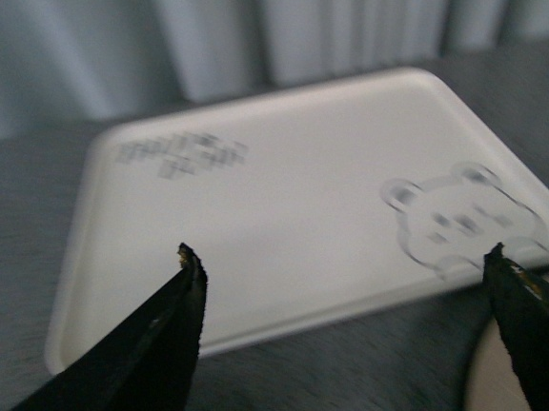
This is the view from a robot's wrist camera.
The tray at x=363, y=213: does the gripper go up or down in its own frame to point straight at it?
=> down
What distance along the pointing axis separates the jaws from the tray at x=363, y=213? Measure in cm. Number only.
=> 19.0
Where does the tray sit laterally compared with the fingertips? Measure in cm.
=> right: 4.1
